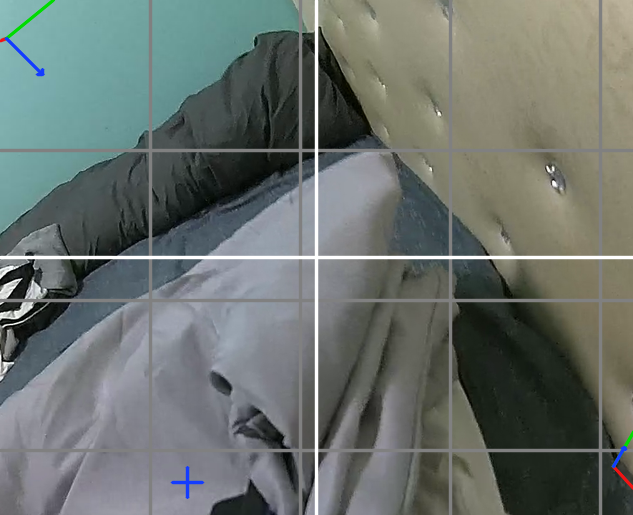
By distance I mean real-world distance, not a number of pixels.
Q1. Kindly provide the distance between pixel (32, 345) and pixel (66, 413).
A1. 79.0 centimeters.

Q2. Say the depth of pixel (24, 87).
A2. 100.5 centimeters.

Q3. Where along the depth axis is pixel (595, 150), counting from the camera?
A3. 16.6 centimeters.

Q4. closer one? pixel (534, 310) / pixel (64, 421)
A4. Pixel (64, 421).

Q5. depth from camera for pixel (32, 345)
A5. 77.7 centimeters.

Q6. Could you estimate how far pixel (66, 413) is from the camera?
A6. 16.4 centimeters.

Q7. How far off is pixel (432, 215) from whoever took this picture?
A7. 49.7 centimeters.

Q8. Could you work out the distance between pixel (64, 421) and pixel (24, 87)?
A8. 126.1 centimeters.

